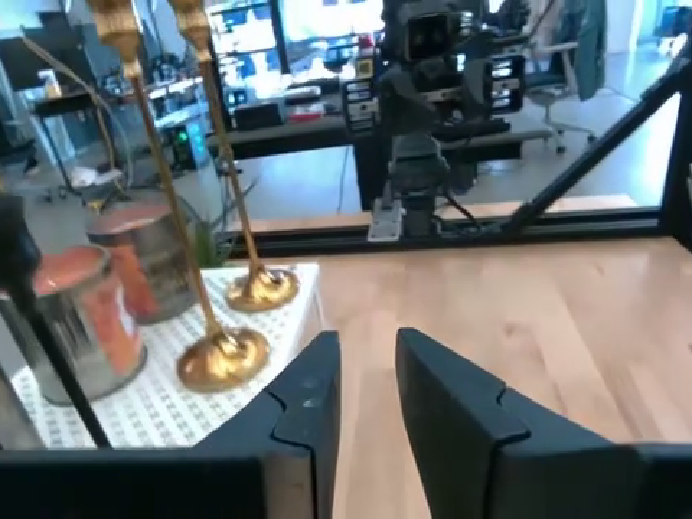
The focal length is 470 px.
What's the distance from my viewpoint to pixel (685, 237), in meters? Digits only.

0.679

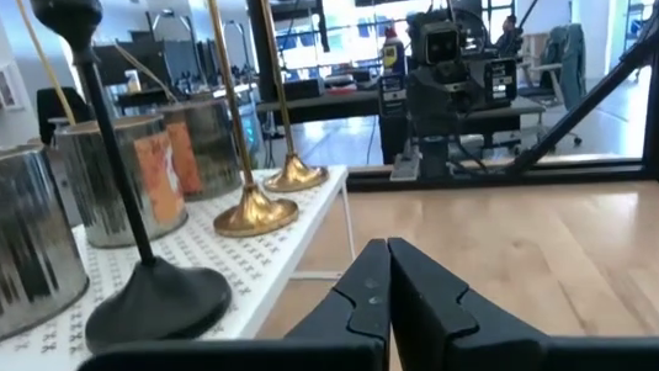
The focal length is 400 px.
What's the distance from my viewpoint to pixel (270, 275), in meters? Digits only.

0.230

